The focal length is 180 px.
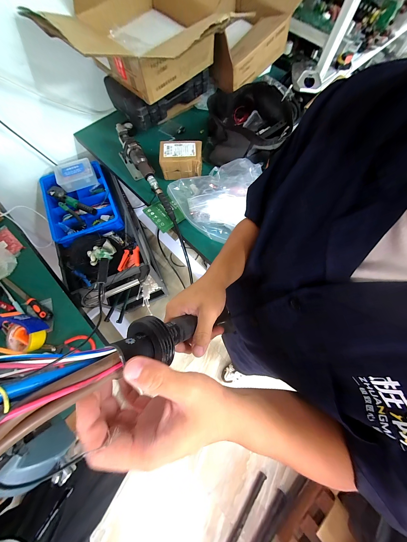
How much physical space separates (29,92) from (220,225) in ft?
2.883

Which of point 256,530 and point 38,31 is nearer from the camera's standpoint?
point 38,31

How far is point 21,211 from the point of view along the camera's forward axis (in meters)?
0.965

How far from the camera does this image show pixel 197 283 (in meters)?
0.277

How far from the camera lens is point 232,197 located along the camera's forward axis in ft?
2.322

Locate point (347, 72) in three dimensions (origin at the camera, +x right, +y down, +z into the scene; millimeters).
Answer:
(1024, -1410, 1278)

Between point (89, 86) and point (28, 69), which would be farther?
point (89, 86)

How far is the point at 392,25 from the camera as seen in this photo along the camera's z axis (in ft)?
4.666

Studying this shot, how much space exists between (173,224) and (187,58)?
60.3cm

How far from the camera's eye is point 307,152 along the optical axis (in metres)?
0.217

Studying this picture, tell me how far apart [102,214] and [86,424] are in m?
0.948

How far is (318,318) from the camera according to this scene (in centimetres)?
22.9

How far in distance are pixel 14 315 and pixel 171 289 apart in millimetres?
1004

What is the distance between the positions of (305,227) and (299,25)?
1683 millimetres

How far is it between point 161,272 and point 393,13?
8.776ft

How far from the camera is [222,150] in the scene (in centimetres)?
76.8

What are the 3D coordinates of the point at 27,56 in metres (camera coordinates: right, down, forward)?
(-0.650, -0.791, 0.665)

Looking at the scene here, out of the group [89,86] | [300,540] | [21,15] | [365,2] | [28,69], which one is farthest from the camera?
[365,2]

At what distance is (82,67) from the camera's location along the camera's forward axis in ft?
2.375

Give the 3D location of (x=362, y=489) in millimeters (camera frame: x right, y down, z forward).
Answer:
(184, 253, 209)

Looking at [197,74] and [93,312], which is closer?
[197,74]

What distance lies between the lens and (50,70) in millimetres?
717

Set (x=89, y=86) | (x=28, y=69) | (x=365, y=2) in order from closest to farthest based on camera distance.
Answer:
1. (x=28, y=69)
2. (x=89, y=86)
3. (x=365, y=2)
